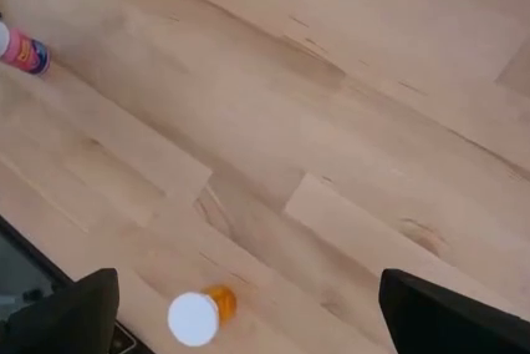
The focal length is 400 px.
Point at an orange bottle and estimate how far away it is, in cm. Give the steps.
Pixel: (193, 314)
Opposite edges: (197, 292), (210, 341)
Size in the image = √((210 - 197)² + (341 - 292)²) = 51 px
True size ≈ 4.2 cm
Distance = focal length · true size / size in the image = 400 · 4.2 / 51 = 32.9 cm
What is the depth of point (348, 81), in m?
0.359
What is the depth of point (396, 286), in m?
0.099
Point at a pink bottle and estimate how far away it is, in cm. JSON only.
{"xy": [8, 44], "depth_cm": 42.0}
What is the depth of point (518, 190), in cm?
31.5
